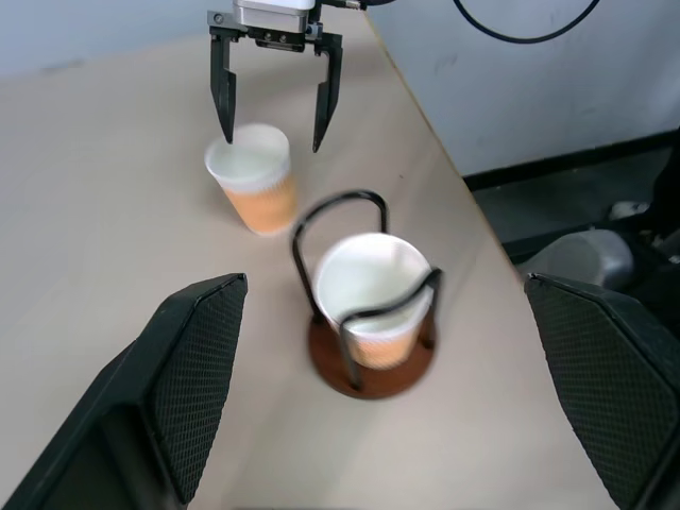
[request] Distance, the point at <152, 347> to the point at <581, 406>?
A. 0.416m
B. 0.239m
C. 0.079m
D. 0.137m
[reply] C
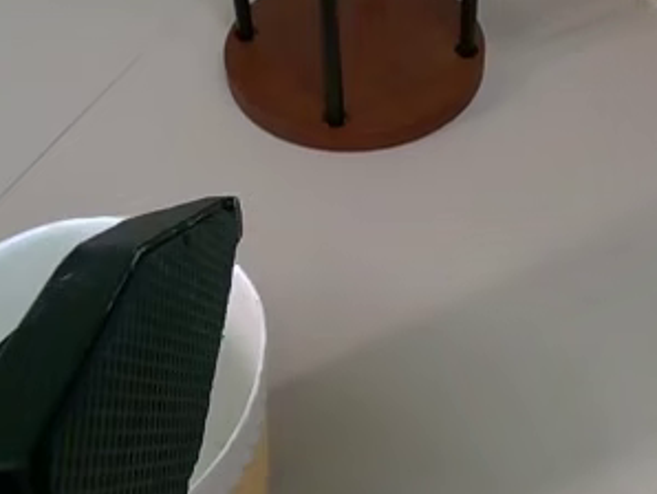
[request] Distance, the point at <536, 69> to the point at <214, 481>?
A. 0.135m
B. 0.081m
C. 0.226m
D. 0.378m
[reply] C
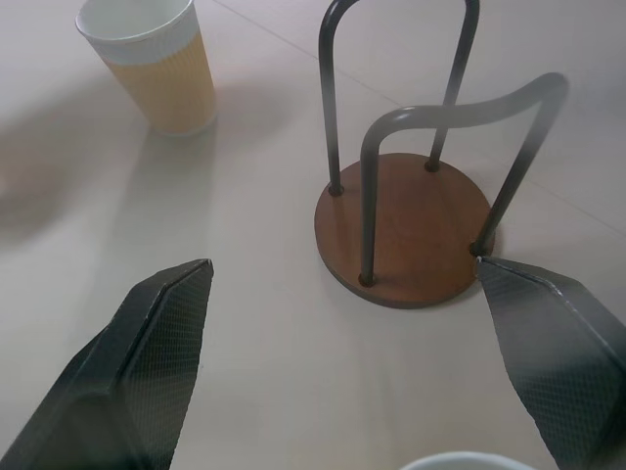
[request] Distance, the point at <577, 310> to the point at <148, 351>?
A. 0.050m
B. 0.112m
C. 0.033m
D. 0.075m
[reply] D
